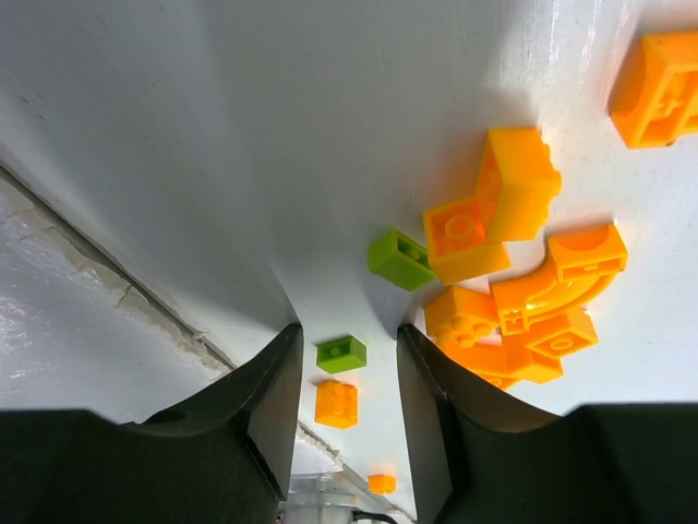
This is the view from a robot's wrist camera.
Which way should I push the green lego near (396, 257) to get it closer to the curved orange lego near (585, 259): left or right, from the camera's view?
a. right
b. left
a.
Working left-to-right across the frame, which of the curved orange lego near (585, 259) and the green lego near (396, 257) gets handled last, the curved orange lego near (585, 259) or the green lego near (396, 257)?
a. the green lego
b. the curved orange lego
b.
